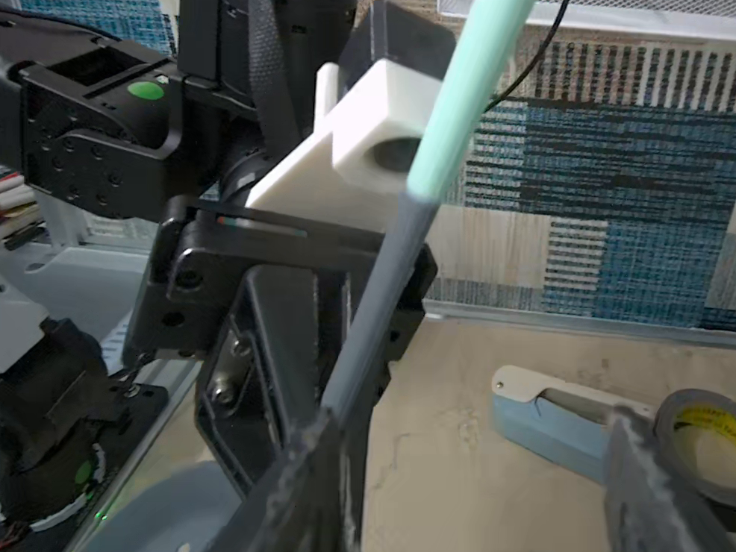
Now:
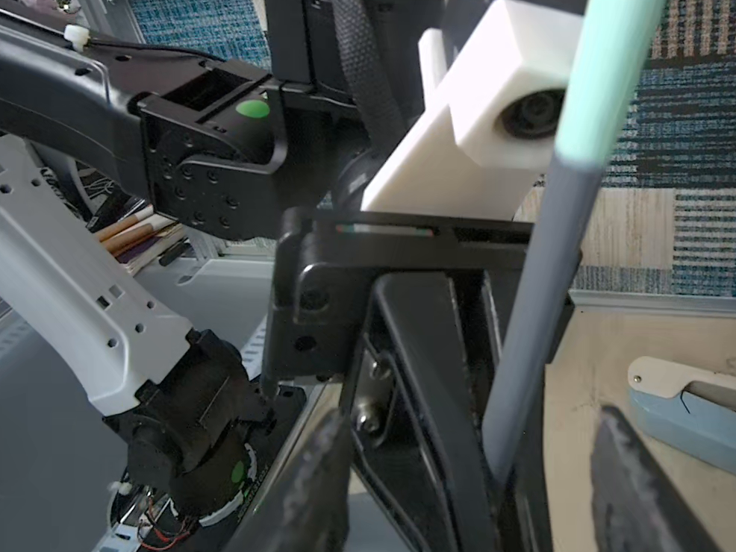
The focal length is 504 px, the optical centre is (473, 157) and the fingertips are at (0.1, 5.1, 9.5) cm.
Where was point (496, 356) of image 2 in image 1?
[343, 343]
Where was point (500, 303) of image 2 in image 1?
[354, 300]
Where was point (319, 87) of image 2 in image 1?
[222, 86]
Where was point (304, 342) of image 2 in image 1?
[172, 318]
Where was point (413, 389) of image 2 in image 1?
[268, 363]
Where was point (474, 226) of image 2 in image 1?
[344, 233]
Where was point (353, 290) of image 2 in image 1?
[226, 276]
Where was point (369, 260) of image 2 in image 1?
[244, 252]
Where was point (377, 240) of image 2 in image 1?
[255, 235]
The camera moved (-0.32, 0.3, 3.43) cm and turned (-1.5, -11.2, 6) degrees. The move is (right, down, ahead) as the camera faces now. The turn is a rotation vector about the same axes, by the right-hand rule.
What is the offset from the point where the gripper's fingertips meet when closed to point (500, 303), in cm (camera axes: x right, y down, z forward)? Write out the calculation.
Match in image 1: (354, 300)
Lens distortion: small, but non-square pixels can throw off triangulation
Depth ≈ 14.4 cm
Right of the camera ≈ 0.8 cm
Down from the camera ≈ 3.9 cm
From the fingertips = (right, down, depth) - fingertips = (0.8, 3.9, 14.4) - (0.1, 5.1, 9.5) = (0.7, -1.2, 4.9) cm
Between the fingers? no
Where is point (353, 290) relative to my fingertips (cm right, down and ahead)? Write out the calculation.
Match in image 1: (226, 276)
Lens distortion: small
Corrected for the turn = (226, 276) rotated by (1.5, 11.2, -6) degrees = (351, 273)
Disparity in y = 273 - 290 = -17 px
Pixels from centre = 273 - 157 = 116 px
Depth = (focal length · move down - pixels from centre · move ahead) / disparity = (504 · 0.3 - 116 · 3.43) / (-17) = (151.2 - 397.88) / (-17) = -246.68 / (-17) = 14.5 cm
Right of the camera ≈ -3.5 cm
Down from the camera ≈ 3.6 cm
From the fingertips = (right, down, depth) - fingertips = (-3.5, 3.6, 14.5) - (0.1, 5.1, 9.5) = (-3.6, -1.5, 5.0) cm
Between the fingers? no
